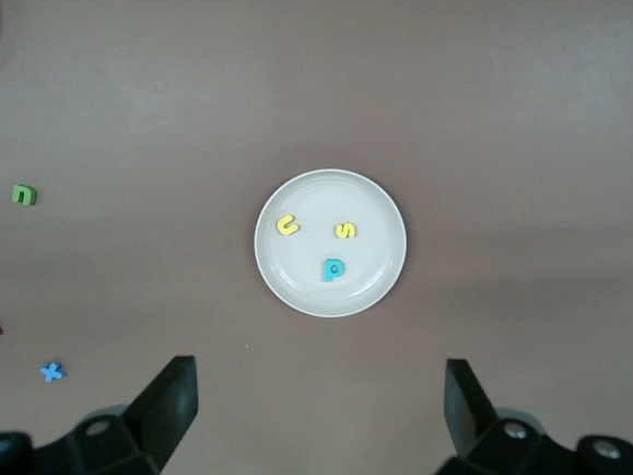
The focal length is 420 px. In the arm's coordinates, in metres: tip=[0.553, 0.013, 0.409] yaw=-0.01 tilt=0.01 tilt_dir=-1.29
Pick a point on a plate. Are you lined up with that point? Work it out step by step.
Plate: pixel (329, 229)
Going straight down, the gripper lands at: (340, 220)
Gap right in the picture ≈ -0.015 m
Gap up in the picture ≈ -0.012 m
Picture right, in the arm's axes = (cos(yaw), sin(yaw)) = (cos(-0.01), sin(-0.01)) = (1.000, -0.010)
Picture up, in the arm's axes = (-sin(yaw), cos(yaw)) = (0.010, 1.000)
Move = gap right · picture right + gap up · picture up = -0.015 · (1.000, -0.010) + (-0.012) · (0.010, 1.000) = (-0.015, -0.012) m
Goal = tip + move = (0.553, 0.013) + (-0.015, -0.012) = (0.538, 0.001) m
Distance to move = √((-0.015)² + (-0.012)²) = 0.019 m
Lined up (within 0.02 m)? 0.019 < 0.02, so yes
